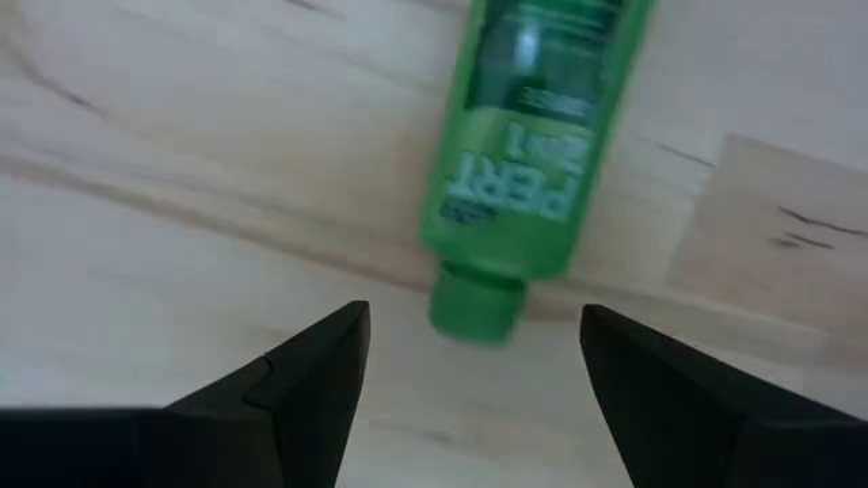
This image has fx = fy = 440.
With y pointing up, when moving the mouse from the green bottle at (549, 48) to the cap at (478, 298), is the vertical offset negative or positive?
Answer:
Negative
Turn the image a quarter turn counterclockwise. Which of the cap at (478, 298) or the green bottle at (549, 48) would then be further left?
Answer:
The green bottle
